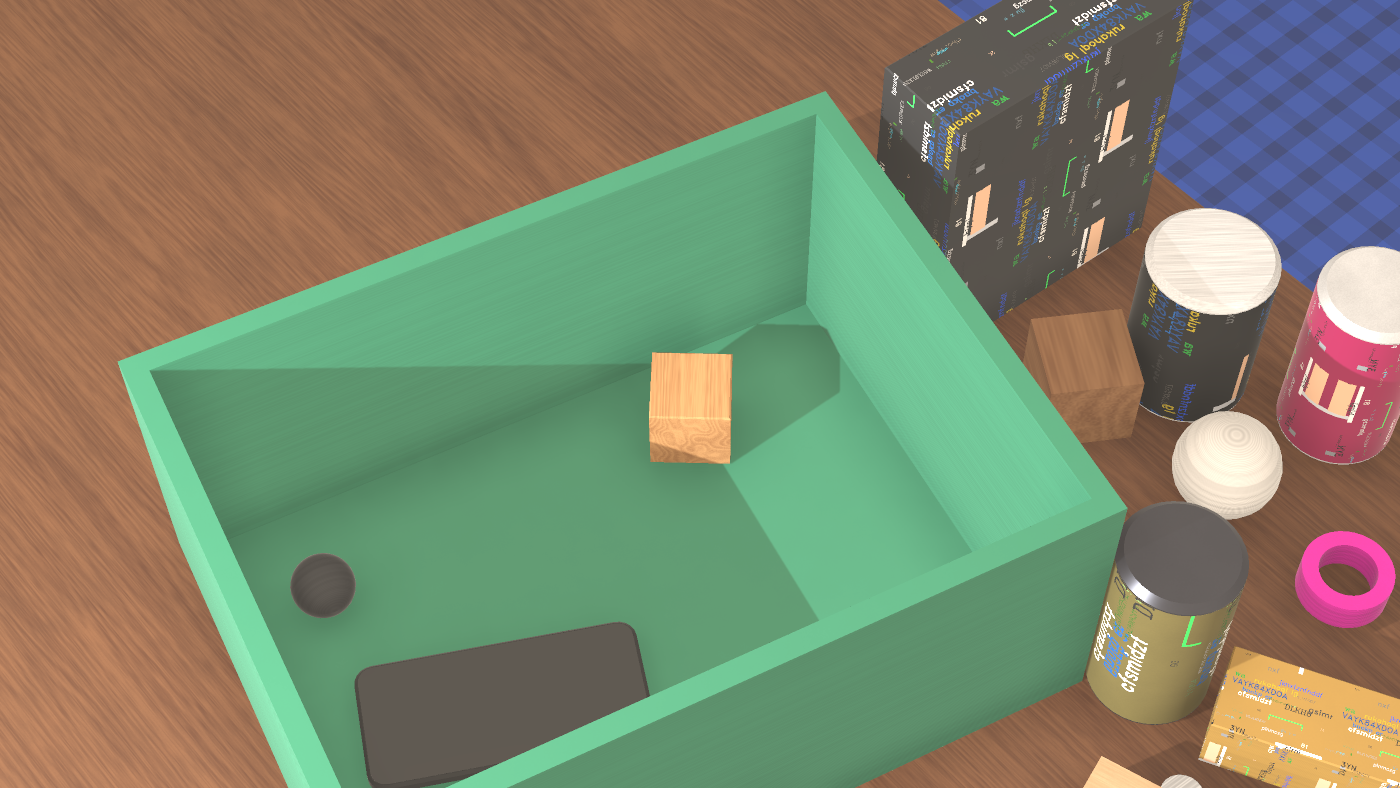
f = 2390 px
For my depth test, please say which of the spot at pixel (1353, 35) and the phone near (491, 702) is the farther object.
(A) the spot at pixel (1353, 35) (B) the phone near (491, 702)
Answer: (A) the spot at pixel (1353, 35)
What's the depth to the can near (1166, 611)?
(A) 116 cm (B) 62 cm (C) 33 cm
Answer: (A) 116 cm
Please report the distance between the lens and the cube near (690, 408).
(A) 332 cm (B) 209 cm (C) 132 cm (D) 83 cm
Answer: (C) 132 cm
